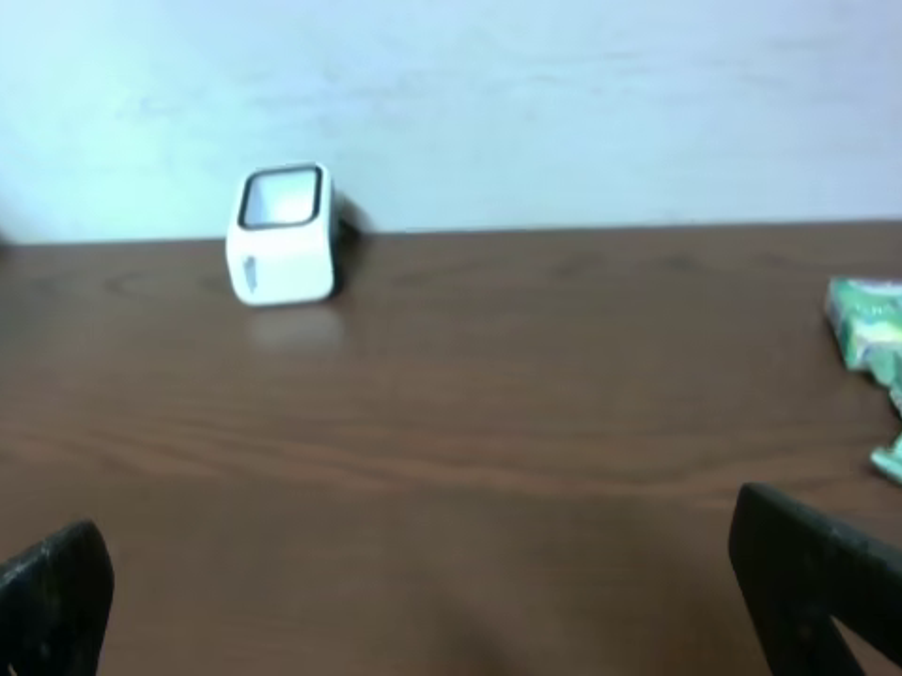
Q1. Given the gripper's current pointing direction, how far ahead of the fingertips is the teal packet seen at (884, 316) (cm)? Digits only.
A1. 27.0

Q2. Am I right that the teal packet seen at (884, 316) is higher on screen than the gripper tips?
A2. yes

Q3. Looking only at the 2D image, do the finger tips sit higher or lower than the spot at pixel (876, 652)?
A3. higher

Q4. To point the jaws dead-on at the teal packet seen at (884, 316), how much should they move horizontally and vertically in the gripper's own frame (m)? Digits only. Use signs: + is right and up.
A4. (+0.293, -0.071)

